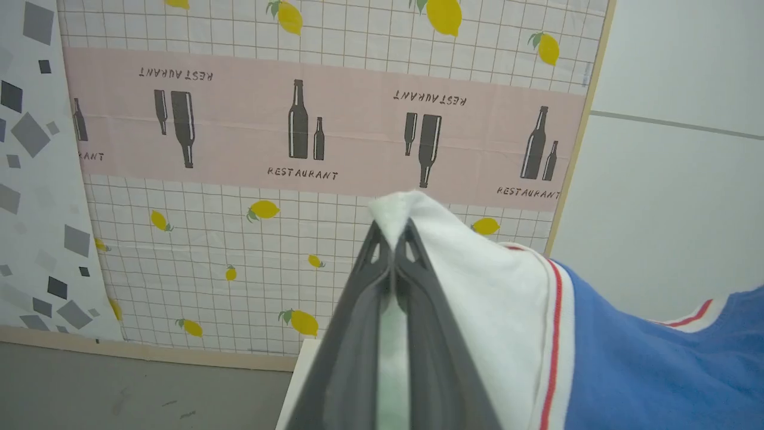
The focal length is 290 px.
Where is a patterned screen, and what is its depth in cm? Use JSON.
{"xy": [322, 143], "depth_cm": 70.4}
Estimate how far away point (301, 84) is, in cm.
66.0
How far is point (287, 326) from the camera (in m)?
0.869
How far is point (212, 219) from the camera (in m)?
0.754
